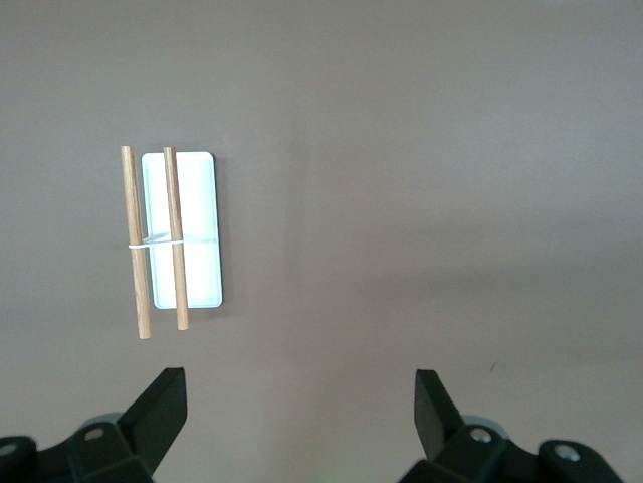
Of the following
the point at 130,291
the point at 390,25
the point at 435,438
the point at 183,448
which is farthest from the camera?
the point at 183,448

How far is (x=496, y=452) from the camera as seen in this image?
3.96 inches

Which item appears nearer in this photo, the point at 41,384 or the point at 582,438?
the point at 41,384

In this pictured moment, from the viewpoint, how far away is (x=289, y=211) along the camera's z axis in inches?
24.01

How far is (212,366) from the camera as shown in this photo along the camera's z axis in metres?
0.64

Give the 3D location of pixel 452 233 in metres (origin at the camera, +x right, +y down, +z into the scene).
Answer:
(0.205, -0.019, 0.623)

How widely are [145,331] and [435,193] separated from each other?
1.519 ft

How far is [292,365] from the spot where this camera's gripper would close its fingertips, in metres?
0.50

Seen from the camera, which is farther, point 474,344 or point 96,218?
point 474,344

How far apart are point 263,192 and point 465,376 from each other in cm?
45.5

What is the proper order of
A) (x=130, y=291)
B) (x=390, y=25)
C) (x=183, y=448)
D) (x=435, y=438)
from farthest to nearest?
(x=183, y=448), (x=130, y=291), (x=390, y=25), (x=435, y=438)

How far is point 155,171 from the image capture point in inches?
23.20

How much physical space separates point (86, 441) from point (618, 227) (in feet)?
2.50

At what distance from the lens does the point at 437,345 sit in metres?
0.65

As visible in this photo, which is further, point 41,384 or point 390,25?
point 41,384

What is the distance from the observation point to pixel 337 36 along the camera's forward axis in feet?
1.89

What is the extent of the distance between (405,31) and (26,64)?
561 mm

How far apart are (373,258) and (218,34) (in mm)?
409

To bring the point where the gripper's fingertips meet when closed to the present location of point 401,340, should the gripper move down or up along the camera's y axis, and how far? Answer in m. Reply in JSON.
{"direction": "down", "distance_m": 0.095}

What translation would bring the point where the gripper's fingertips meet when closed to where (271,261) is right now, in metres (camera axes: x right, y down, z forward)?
(-0.074, -0.038, 0.455)

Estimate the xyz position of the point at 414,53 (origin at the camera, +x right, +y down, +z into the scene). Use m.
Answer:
(0.135, -0.289, 0.584)

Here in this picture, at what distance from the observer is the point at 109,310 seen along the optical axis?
62.1cm

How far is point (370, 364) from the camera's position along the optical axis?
649 millimetres

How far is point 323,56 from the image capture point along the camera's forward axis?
580mm

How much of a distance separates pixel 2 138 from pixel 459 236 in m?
0.72

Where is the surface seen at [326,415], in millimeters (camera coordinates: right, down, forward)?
(2, 287, 659)

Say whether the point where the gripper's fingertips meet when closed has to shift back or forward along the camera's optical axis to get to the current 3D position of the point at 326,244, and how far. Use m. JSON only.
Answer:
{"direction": "forward", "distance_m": 0.454}
